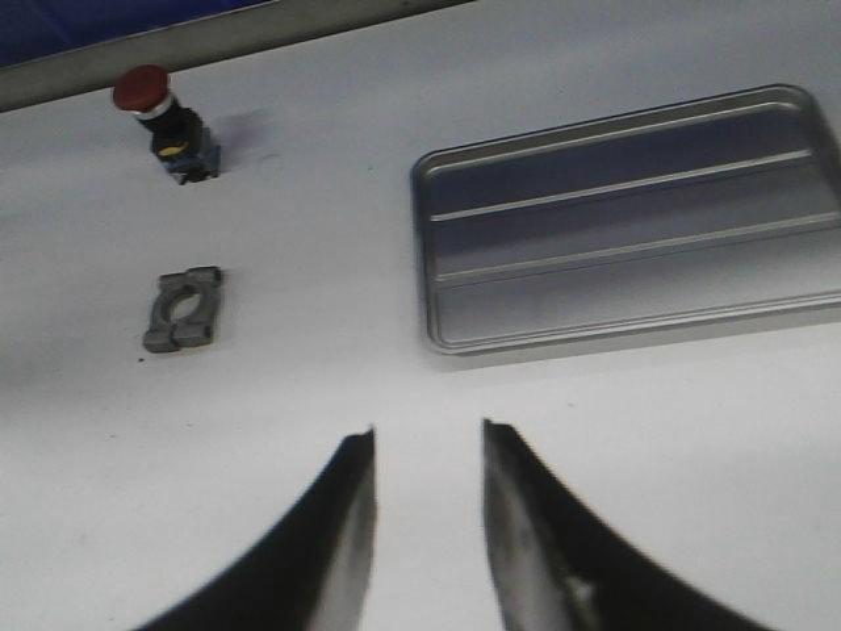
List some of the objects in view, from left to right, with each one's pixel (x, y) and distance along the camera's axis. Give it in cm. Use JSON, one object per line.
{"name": "gray plastic part", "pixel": [166, 333], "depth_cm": 39.2}
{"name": "black cylinder with red top", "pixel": [187, 149], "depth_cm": 44.4}
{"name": "gray metal tray", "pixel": [710, 209], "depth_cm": 36.2}

